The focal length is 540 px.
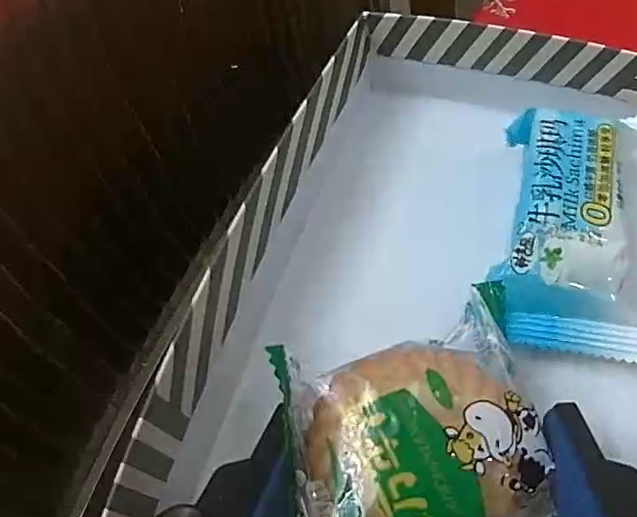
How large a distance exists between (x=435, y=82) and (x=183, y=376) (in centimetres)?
13.5

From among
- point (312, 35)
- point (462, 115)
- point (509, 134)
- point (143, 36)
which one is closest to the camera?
point (509, 134)

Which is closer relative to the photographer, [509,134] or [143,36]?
[509,134]

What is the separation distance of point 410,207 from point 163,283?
278 millimetres

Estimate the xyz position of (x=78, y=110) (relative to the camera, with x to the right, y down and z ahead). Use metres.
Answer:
(-0.144, -0.086, 0.288)

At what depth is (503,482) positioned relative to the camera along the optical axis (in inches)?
3.79

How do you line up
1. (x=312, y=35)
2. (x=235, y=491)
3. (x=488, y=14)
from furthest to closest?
(x=312, y=35) → (x=488, y=14) → (x=235, y=491)

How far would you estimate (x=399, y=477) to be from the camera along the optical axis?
98mm

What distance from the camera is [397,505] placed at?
0.315 feet

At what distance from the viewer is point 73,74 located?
0.903 ft

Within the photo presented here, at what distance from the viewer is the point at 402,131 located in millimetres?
187

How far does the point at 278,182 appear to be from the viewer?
14.9 cm

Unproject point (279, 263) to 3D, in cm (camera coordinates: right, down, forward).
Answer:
(-1.1, 0.2, 15.7)

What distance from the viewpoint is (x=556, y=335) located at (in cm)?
12.4

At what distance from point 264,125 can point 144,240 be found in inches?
6.33

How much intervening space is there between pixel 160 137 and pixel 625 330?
1.049 ft

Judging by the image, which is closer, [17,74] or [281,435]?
[281,435]

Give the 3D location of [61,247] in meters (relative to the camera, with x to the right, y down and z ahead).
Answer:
(-0.159, -0.007, 0.305)

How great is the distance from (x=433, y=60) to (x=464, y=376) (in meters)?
0.121

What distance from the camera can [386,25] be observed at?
17.8cm

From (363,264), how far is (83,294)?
0.241 metres

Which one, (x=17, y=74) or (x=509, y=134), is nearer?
(x=509, y=134)

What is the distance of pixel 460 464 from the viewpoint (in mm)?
98
